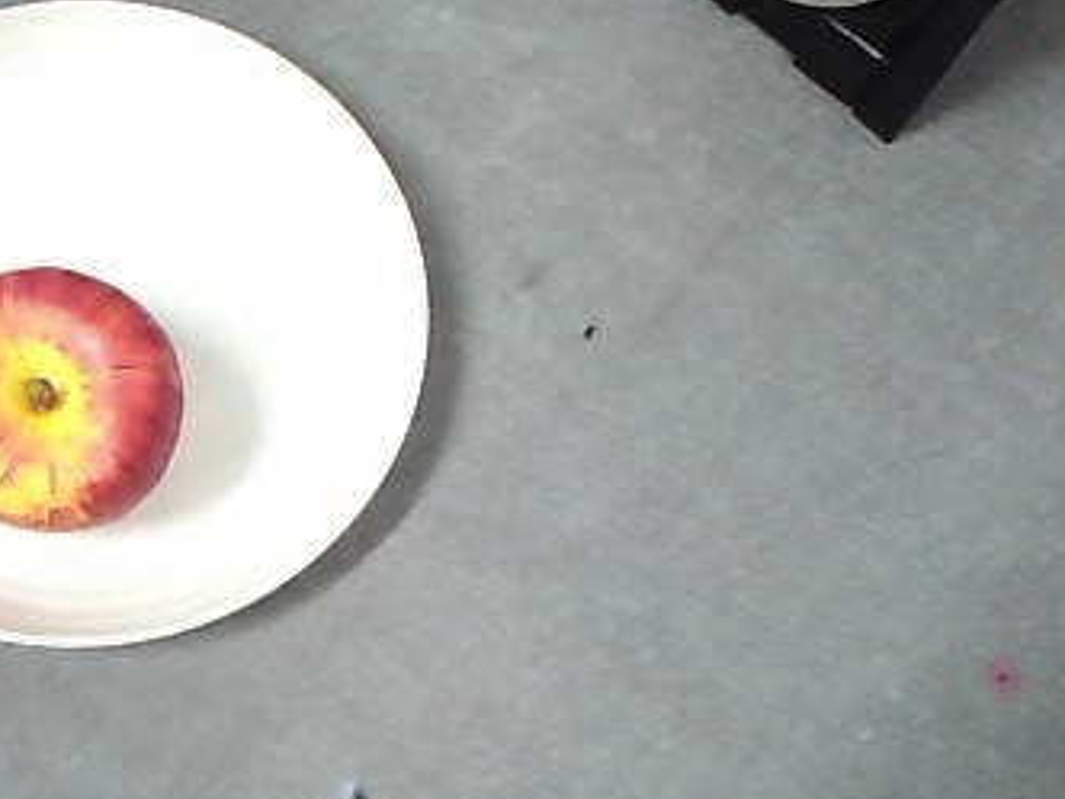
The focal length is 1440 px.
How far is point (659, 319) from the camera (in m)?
0.45
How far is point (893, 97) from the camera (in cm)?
44.8
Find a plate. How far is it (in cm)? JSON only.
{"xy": [264, 280], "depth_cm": 44.3}
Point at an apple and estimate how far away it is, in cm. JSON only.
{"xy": [46, 396], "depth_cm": 37.4}
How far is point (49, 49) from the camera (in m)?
0.44
